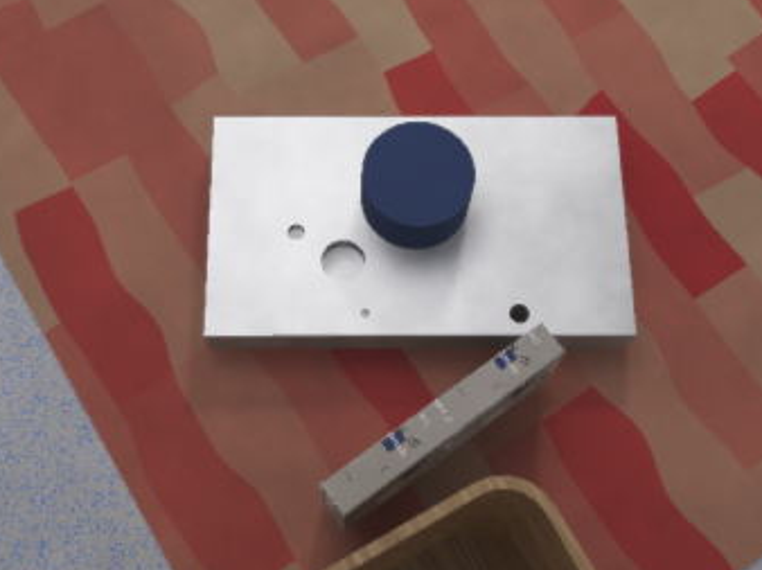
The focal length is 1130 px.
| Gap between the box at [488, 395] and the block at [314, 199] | 0.005 m |
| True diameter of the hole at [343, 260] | 0.022 m |
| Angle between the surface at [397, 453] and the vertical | 89 deg |
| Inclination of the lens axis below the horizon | 72 deg |
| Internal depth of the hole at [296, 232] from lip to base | 0.007 m |
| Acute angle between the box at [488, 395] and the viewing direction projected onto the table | 49 deg |
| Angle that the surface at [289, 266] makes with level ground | 0 deg |
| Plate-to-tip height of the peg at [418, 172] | 0.033 m |
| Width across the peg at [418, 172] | 0.054 m |
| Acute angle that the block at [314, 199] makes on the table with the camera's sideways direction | 1 deg |
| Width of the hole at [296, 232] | 0.009 m |
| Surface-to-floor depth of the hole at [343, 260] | 0.010 m |
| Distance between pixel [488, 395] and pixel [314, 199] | 0.139 m |
